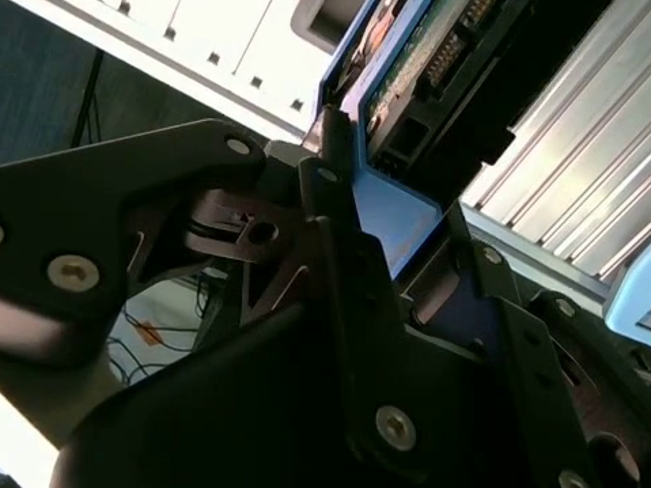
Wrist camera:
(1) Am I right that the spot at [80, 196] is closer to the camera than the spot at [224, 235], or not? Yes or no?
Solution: yes
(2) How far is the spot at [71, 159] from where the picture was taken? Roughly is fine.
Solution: about 86 millimeters
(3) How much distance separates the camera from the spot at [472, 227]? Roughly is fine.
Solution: about 527 millimeters
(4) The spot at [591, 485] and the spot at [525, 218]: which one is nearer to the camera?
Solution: the spot at [591, 485]
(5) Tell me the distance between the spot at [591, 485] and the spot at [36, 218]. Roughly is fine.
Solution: about 85 millimeters
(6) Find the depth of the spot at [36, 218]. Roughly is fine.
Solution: about 75 millimeters
